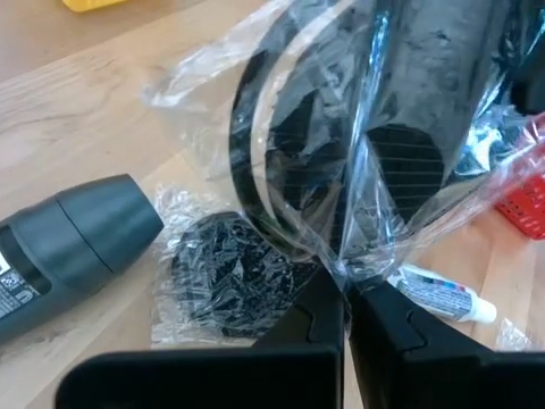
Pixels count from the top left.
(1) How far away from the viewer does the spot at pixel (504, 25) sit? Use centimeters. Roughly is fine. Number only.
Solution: 8
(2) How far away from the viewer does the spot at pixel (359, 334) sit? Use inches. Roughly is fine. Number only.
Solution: 3
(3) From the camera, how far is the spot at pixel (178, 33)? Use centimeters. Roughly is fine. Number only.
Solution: 30
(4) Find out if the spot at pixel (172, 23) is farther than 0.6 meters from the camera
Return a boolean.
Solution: false
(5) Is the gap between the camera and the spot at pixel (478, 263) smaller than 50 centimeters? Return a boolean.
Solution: true
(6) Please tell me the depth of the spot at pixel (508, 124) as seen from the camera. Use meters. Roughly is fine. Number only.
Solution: 0.09
